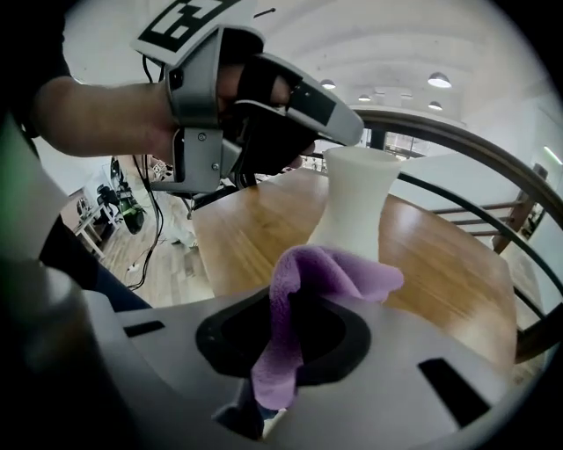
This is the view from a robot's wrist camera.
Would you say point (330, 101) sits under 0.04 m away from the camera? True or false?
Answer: False
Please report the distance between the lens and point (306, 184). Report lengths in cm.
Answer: 55.4 cm
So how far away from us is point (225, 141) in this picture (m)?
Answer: 0.081 m
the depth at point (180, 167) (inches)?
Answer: 3.3 in
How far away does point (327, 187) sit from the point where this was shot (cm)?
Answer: 50.8 cm
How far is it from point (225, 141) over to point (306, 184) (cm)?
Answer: 50.4 cm
